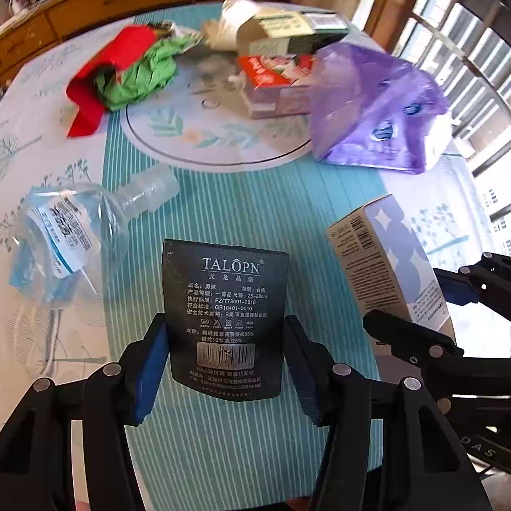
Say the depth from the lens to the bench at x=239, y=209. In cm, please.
16.2 centimetres

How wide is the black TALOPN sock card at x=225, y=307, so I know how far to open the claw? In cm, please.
5.4 centimetres

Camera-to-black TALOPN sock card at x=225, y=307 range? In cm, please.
10.7 centimetres

